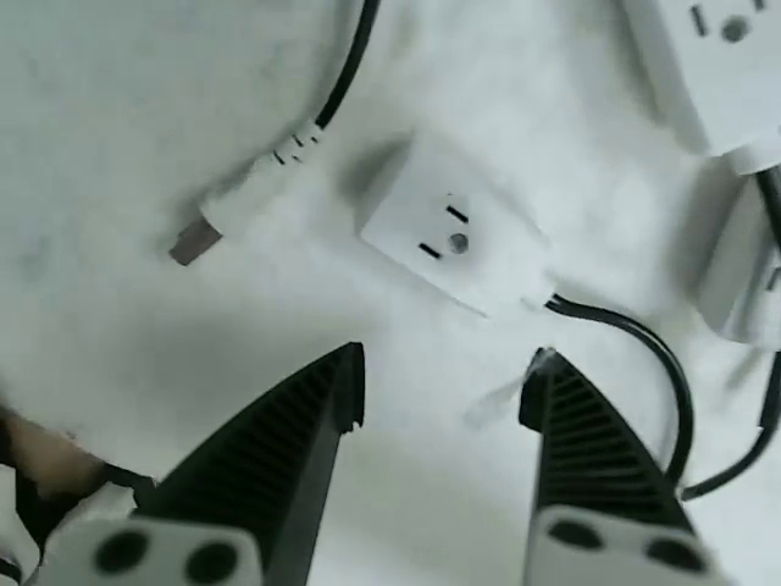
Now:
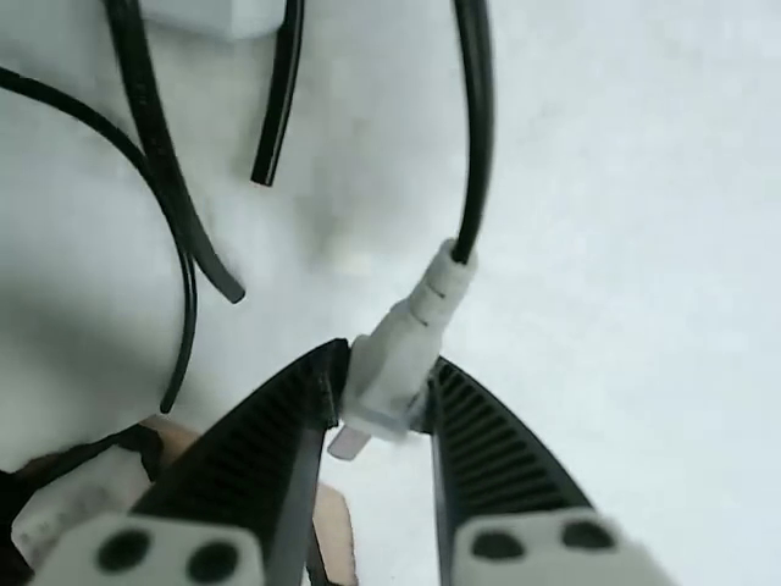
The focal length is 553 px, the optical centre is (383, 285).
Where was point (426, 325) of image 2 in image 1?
moved
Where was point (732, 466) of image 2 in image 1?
out of view
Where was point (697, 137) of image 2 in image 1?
out of view
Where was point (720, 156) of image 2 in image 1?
out of view
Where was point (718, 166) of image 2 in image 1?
out of view
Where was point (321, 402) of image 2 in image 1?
on the gripper
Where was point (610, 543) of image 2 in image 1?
on the gripper
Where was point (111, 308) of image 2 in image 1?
hidden
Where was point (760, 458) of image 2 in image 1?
out of view
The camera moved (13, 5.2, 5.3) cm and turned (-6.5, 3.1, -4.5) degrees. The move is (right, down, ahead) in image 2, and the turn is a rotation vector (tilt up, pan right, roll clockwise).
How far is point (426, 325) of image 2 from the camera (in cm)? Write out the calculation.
In image 1: it moved, so can't triangulate
Depth ≈ 11.1 cm
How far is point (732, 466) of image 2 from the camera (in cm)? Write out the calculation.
In image 1: out of view, so can't triangulate
Depth ≈ 17.3 cm
